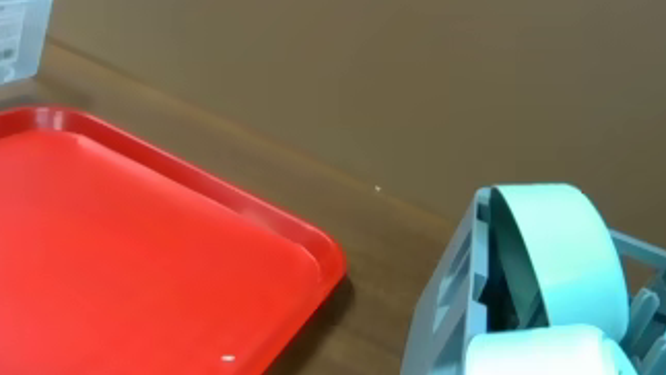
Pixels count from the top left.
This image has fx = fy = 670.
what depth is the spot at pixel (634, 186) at 58.0 cm.
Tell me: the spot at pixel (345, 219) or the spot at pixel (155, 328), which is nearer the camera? The spot at pixel (155, 328).
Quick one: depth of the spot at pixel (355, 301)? 46.8 cm.
